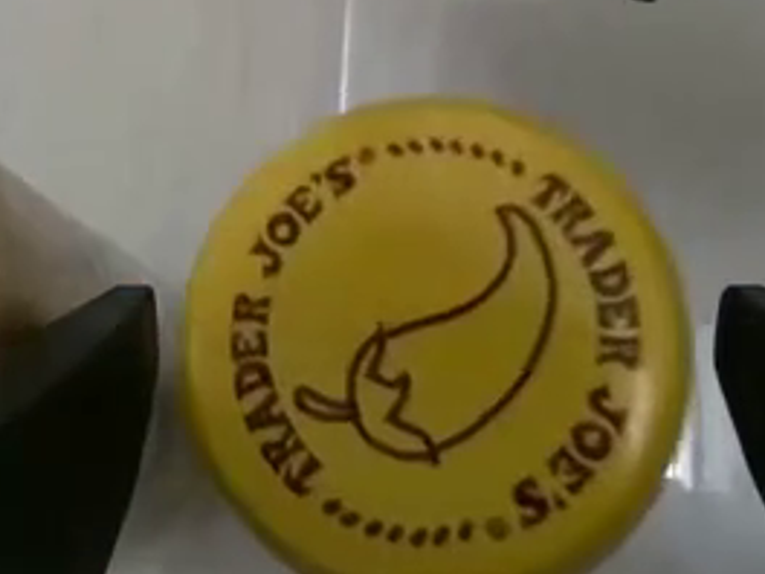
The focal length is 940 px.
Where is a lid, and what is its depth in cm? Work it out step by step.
Position in the image: (441, 326)
Edges: (186, 356), (688, 356)
Size in pixels = 688 - 186 = 502 px
True size ~ 4.3 cm
Depth = focal length * true size / size in pixels = 940 * 4.3 / 502 = 8.1 cm
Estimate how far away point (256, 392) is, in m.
0.08
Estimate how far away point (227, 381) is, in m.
0.08
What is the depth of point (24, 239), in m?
0.09
